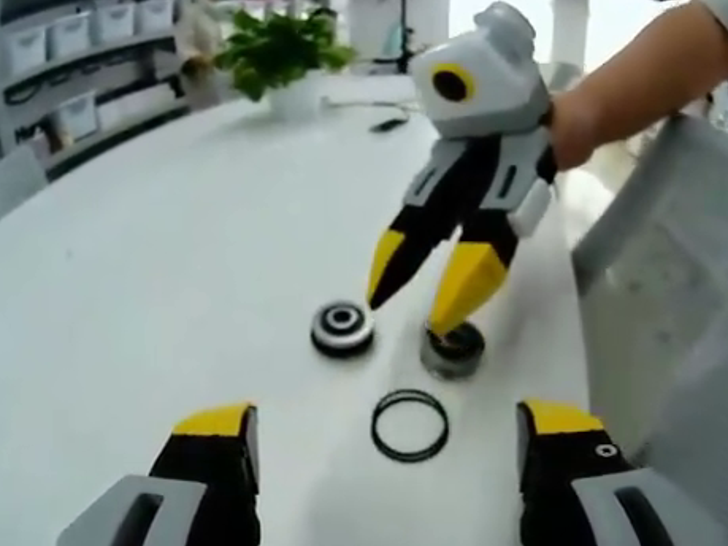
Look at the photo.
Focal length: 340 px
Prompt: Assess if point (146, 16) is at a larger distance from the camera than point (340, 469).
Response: Yes

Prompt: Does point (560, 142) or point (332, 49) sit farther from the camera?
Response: Point (332, 49)

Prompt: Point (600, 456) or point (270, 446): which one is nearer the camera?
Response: Point (600, 456)

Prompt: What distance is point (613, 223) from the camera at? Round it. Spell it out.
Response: Twenty-six centimetres

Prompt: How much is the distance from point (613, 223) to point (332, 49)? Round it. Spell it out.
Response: Seventy-two centimetres

